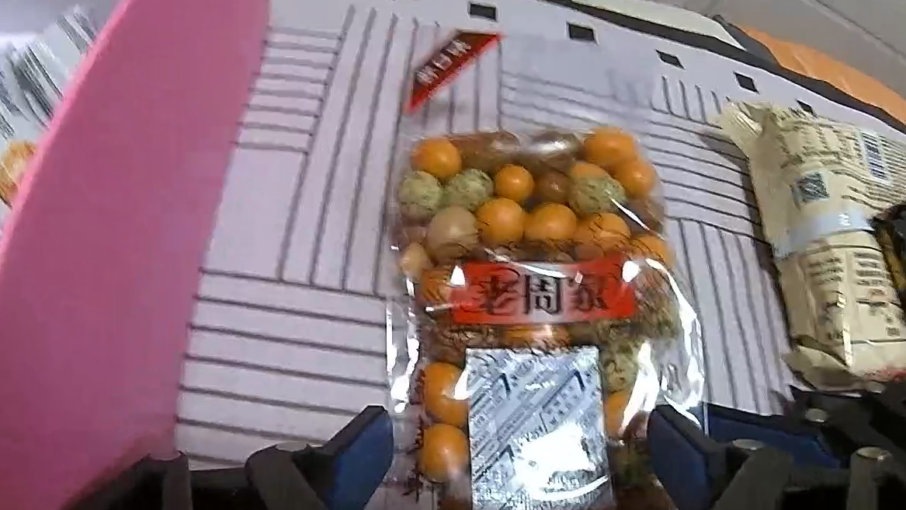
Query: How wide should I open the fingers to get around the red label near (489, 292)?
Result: 0.7 inches
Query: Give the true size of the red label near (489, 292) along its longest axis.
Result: About 2.2 inches.
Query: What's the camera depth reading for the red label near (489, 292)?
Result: 6.8 inches, roughly.
